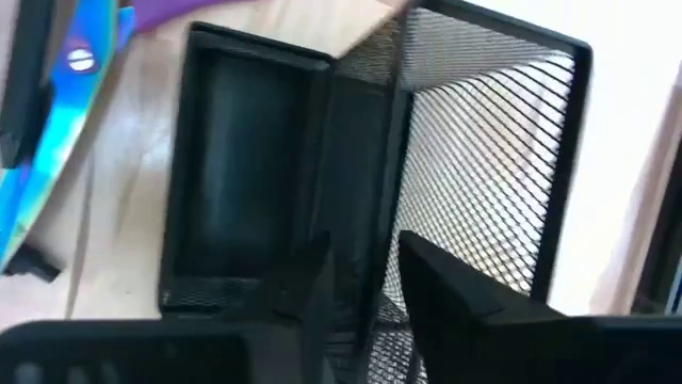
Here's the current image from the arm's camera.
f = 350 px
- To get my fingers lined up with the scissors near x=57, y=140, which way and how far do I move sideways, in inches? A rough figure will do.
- Just about 5in to the left.
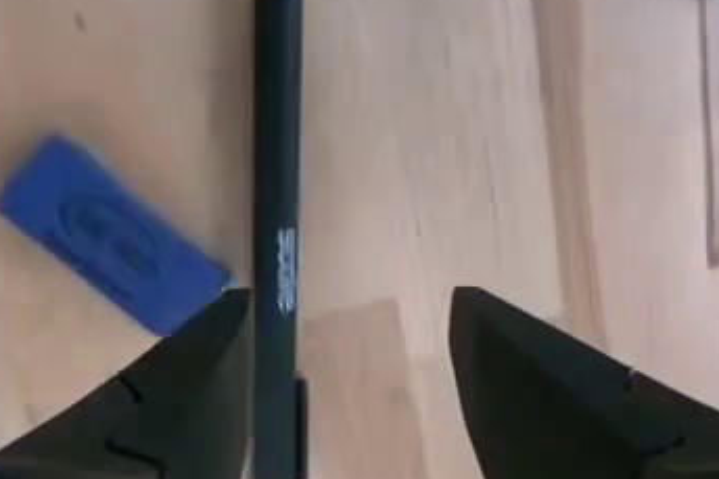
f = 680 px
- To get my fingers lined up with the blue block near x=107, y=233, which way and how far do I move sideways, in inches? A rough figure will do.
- Just about 2in to the left.
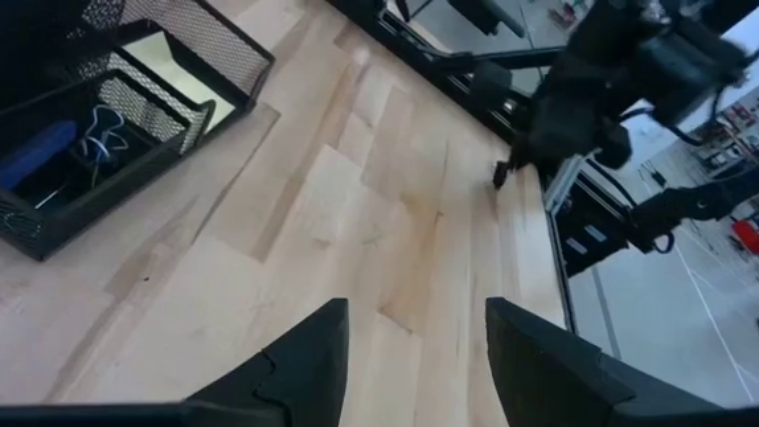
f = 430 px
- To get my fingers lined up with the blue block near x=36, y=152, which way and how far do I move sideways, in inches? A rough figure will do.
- Just about 7in to the left.
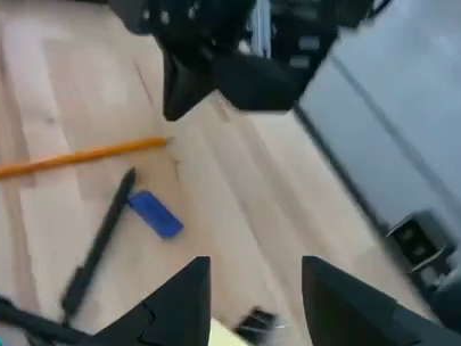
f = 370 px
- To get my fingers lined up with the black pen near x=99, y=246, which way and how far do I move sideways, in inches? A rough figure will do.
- Just about 4in to the left.
